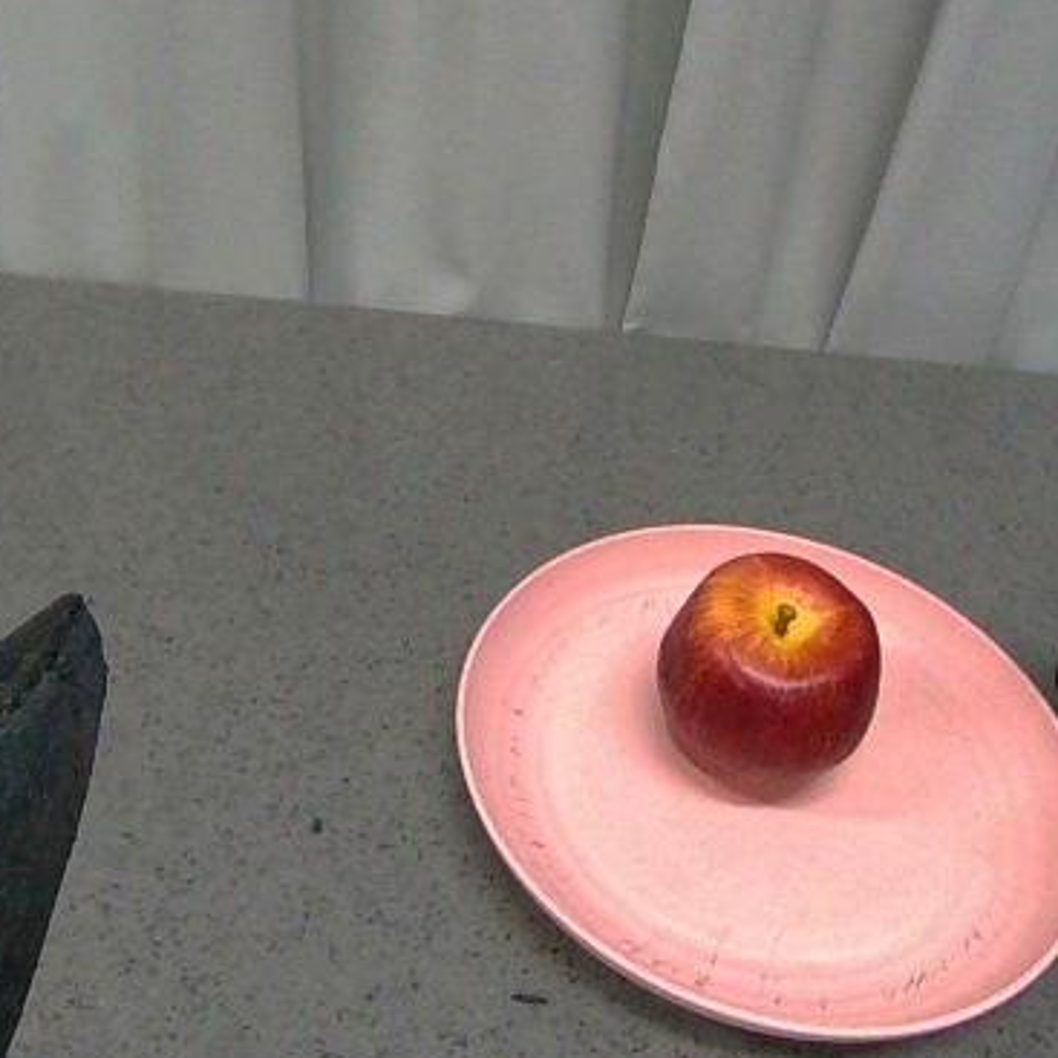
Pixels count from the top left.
Input: Is the pixel column number of the apple higher than that of the image's centre column?
Output: Yes.
Input: After a pan to centre the apple that stops halfway, on which side of centre does the apple remain, left or right?
Output: Right.
